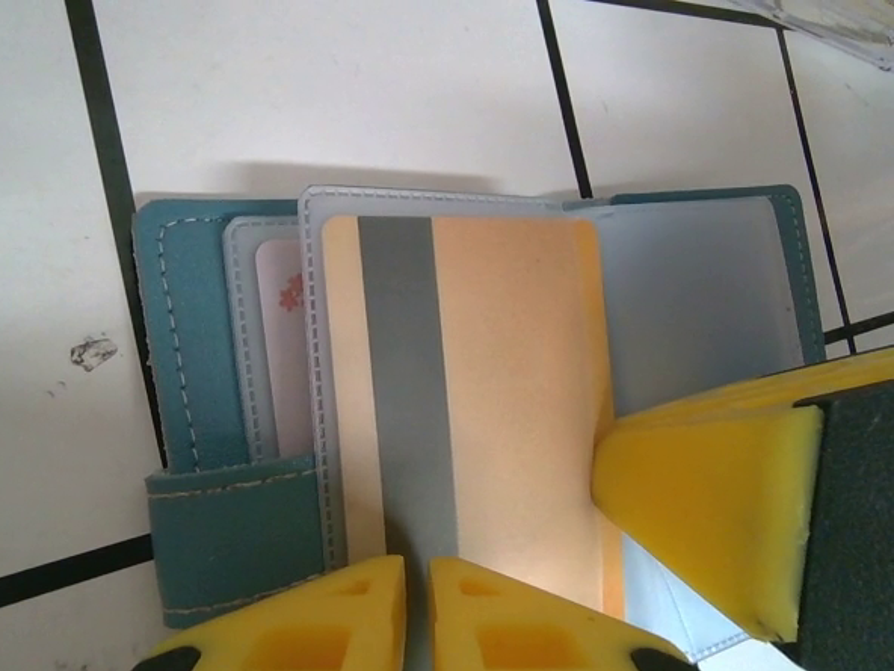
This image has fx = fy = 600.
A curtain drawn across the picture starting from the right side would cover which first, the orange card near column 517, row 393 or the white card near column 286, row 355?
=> The orange card.
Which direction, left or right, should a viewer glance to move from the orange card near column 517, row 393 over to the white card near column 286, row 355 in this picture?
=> Left.
